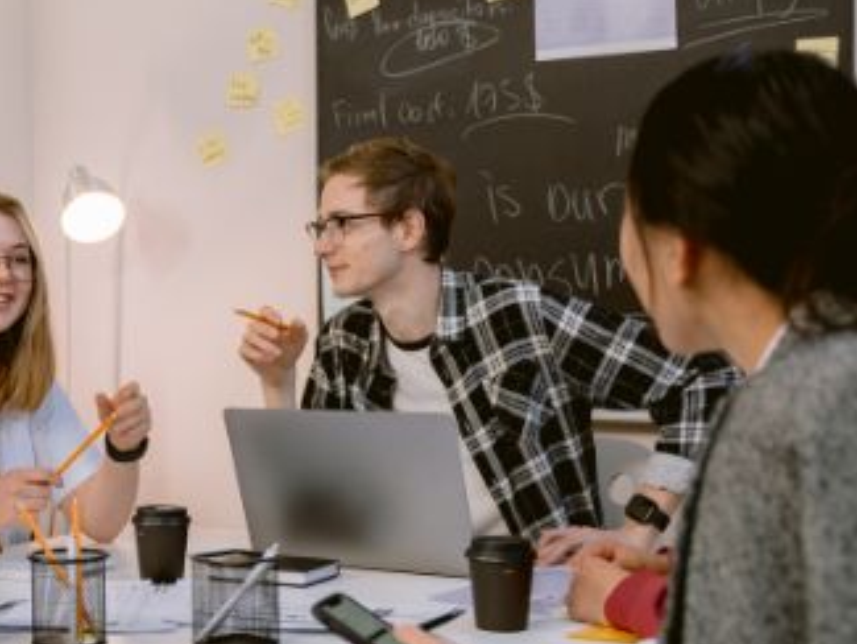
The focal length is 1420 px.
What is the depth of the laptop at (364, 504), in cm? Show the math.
Endpoints: (238, 486), (467, 498)
True span ~ 29.5 cm
Span in the image = sqrt((467 - 238)**2 + (498 - 486)**2) = 229 px
Depth = focal length * true span / span in the image = 1420 * 29.5 / 229 = 182.9 cm
